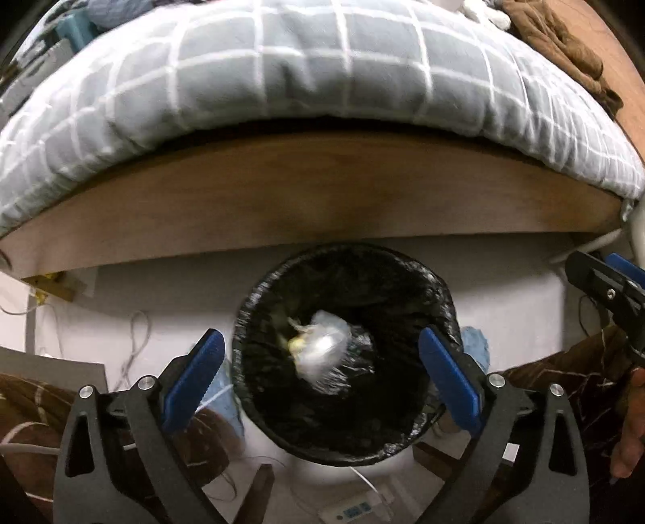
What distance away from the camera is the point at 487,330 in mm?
518

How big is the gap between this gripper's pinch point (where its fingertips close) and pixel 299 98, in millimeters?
128

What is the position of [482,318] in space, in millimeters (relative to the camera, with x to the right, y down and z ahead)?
(417, 138, 529)

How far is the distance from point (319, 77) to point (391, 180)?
0.129 m

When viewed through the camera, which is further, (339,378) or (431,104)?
(339,378)

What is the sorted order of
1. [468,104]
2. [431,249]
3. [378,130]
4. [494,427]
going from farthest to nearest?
[431,249], [378,130], [468,104], [494,427]

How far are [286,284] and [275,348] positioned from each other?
10.7 centimetres

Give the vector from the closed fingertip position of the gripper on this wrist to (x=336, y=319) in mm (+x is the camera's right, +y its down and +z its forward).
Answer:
(31, 65, 315)

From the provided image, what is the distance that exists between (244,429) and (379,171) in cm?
55.1

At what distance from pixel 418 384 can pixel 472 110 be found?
0.319 metres

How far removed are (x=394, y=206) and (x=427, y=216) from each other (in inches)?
2.31

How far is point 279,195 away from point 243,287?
371mm

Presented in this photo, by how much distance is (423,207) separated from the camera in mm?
260

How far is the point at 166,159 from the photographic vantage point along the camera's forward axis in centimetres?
15.2

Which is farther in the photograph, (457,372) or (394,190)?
(394,190)

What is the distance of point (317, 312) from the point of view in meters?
0.452

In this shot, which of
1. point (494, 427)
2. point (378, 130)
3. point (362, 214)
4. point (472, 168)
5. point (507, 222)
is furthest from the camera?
point (507, 222)

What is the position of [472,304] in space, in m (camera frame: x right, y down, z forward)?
(0.388, 0.102, 0.542)

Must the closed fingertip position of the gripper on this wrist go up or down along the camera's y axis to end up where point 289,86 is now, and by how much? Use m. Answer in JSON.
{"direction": "up", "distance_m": 0.129}

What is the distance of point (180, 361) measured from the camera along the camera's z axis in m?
0.080

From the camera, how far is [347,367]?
47.5cm

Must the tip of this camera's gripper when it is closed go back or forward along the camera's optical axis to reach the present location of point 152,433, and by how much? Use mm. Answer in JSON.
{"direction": "back", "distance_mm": 88}

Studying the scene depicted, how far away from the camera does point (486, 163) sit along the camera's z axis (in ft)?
0.606

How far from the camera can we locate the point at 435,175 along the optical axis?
206mm

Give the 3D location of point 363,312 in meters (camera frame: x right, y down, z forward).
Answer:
(0.079, 0.087, 0.443)

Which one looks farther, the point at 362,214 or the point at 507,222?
the point at 507,222

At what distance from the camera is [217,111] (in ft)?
0.358
